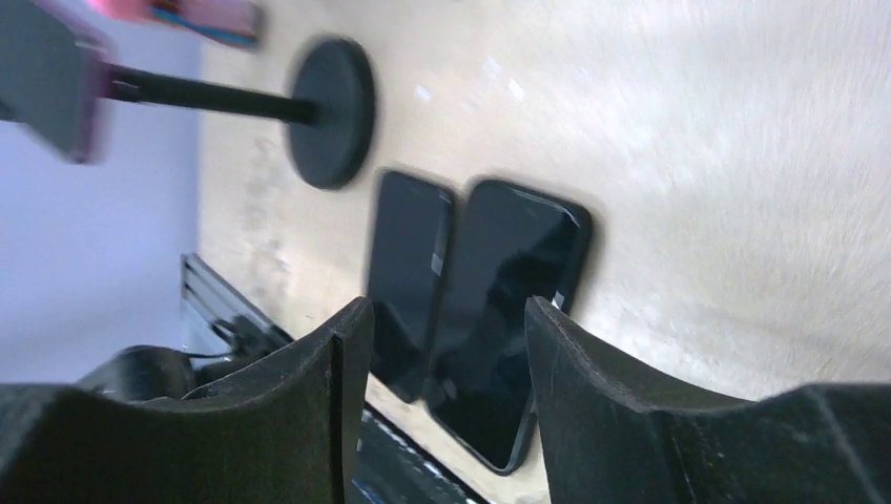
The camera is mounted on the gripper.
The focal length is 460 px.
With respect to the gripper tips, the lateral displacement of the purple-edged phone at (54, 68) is 194 mm to the left.
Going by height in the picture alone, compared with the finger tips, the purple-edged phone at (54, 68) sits higher.
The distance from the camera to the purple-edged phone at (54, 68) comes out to 221 mm.
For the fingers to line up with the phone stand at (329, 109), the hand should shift 86 mm to the left.
